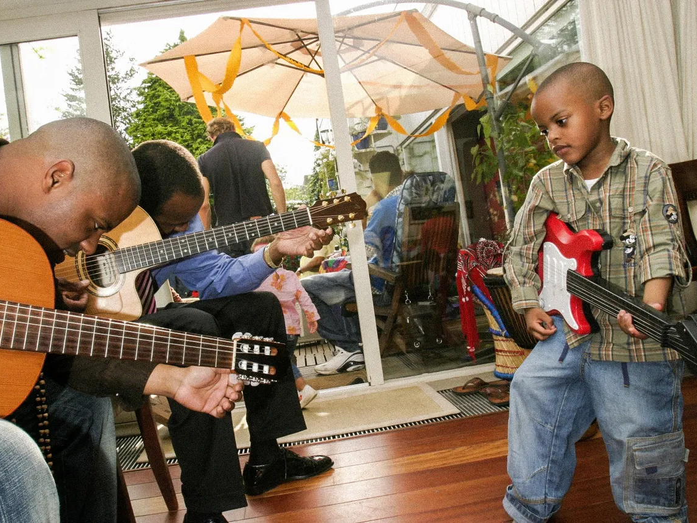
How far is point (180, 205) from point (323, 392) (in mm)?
1493

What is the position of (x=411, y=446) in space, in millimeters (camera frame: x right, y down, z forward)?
(250, 742, 2165)

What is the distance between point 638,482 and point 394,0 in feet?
9.12

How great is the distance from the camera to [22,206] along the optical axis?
1158 mm

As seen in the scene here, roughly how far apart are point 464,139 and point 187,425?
2384 mm

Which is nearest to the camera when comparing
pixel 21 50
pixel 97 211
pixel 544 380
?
pixel 97 211

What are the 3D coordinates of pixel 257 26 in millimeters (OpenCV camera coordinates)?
(-522, -1344, 3055)

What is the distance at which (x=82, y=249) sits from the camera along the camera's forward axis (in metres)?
1.33

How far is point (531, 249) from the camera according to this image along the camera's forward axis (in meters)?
1.58

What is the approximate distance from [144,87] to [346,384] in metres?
2.03

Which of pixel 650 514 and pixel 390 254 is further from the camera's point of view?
pixel 390 254

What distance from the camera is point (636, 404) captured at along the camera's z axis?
52.4 inches

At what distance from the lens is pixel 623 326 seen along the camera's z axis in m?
1.19

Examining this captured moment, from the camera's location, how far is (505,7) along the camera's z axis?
10.4 ft

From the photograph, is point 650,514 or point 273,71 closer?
point 650,514

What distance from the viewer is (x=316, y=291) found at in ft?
10.3

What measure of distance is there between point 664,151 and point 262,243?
2.17m

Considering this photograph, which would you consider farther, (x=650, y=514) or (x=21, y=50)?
(x=21, y=50)

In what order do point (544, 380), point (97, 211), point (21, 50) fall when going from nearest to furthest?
point (97, 211) → point (544, 380) → point (21, 50)

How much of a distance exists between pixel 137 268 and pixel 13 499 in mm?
1105

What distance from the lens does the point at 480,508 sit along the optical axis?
160 centimetres

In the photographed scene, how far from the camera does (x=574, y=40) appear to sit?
10.1 feet

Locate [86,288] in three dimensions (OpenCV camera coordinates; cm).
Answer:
(-85, 9, 172)
